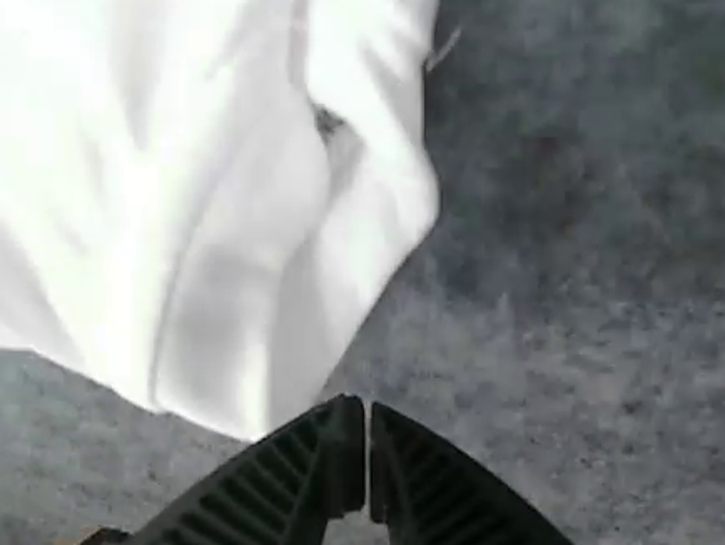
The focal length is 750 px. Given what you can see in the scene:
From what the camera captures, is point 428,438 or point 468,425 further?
point 468,425

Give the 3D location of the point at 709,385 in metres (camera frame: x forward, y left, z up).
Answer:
(0.131, -0.062, -0.020)

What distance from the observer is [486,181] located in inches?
4.47

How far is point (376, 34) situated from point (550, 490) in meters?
0.11

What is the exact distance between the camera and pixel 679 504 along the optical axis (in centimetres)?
15.5

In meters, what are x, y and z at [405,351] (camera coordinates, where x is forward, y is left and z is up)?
(0.142, -0.008, -0.015)

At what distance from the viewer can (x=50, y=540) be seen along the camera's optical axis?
227 millimetres

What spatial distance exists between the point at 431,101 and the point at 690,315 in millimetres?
56

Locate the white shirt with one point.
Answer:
[169,164]

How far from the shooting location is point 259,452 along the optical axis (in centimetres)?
11.2

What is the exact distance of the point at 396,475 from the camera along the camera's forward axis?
111 mm

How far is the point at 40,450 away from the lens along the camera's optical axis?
0.631ft

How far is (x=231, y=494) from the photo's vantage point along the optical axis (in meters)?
0.10

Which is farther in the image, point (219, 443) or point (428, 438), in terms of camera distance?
point (219, 443)

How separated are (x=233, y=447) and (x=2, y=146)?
0.276 feet

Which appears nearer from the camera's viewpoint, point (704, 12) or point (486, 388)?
point (704, 12)

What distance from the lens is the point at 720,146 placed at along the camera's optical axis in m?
0.10

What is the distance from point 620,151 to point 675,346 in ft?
0.13
